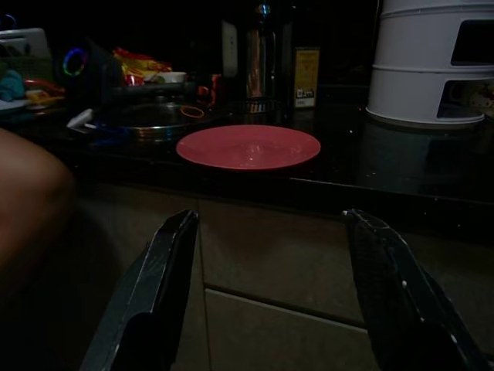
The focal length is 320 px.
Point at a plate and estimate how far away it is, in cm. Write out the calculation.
Location: (237, 147)
Edges: (177, 147), (319, 147)
Span in the image = 319 − 177 = 142 px
Physical span ≈ 20.8 cm
Depth = focal length × physical span ÷ span in the image = 320 × 20.8 ÷ 142 = 46.9 cm
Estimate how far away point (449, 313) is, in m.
0.07
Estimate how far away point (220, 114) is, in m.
0.67
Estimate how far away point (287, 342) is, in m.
0.54
